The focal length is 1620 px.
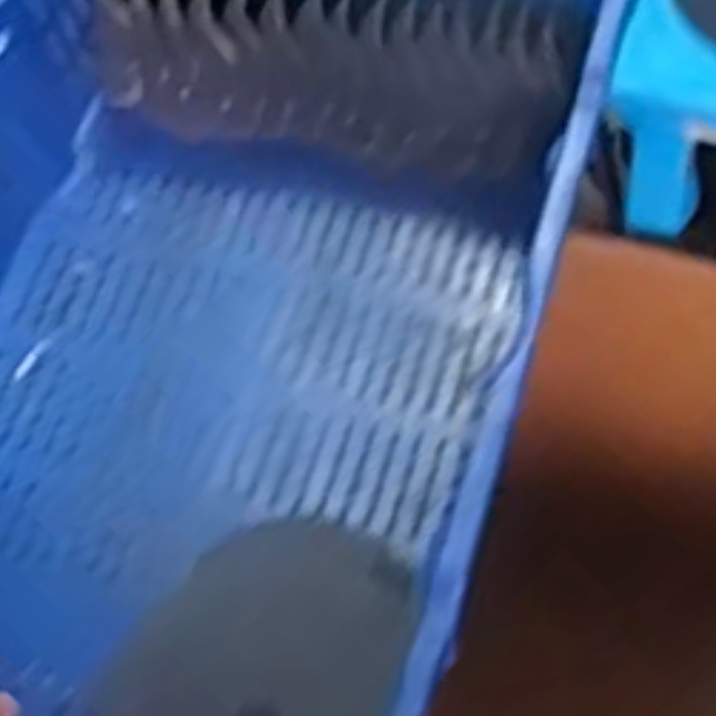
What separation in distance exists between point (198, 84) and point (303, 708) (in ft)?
1.522

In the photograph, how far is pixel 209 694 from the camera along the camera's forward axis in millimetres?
1039

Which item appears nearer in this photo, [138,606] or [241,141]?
[138,606]

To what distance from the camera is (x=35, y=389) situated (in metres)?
1.172

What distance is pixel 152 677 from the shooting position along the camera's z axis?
41.36 inches

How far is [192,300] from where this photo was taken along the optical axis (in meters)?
1.196

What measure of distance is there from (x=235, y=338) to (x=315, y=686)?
271 mm

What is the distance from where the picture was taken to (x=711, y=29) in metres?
1.079

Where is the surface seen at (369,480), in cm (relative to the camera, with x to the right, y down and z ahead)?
(0.8, 8.2, 110.5)

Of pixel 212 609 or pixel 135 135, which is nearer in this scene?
pixel 212 609

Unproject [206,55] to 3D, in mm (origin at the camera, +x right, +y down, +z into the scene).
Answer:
(-110, -222, 1195)

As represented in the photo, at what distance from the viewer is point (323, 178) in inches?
47.58

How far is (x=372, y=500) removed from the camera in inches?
43.21

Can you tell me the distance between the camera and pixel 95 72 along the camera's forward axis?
1240 millimetres

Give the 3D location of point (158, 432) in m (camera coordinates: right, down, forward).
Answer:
(-0.137, 0.051, 1.152)

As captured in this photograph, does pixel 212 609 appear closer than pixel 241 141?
Yes

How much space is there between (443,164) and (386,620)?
0.336 m

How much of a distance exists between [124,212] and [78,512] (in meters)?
0.236

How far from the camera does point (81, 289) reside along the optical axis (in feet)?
3.953

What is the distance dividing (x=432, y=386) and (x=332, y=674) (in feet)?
0.700

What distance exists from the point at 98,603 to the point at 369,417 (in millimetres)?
214
